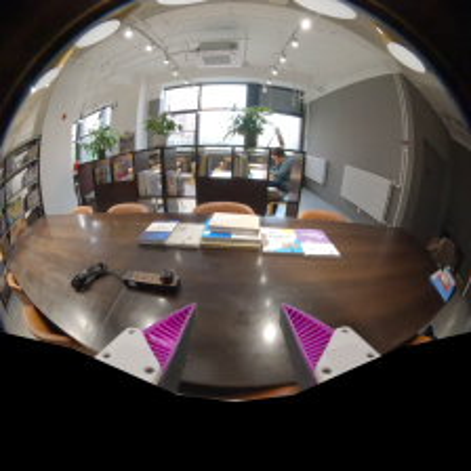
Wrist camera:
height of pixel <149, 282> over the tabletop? about 3.7 cm
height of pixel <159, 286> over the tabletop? about 2.9 cm
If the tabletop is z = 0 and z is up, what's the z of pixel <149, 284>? about 3.0 cm
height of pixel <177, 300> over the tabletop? about 0.0 cm
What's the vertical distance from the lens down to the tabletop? about 45.3 cm
